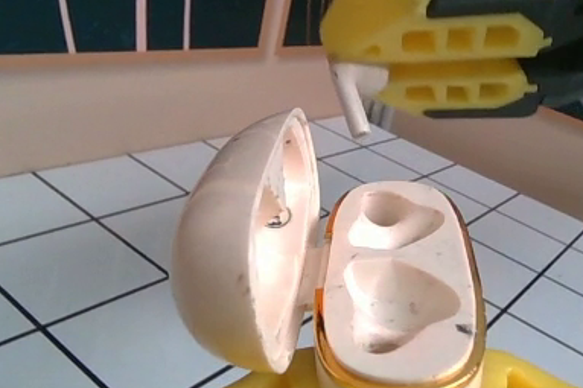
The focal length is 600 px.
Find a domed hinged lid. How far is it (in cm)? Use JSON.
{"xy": [247, 228], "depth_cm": 7.1}
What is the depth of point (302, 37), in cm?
78.6
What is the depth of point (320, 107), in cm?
88.3
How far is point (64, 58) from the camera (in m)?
0.531
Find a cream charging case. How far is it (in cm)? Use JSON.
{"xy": [388, 285], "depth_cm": 8.6}
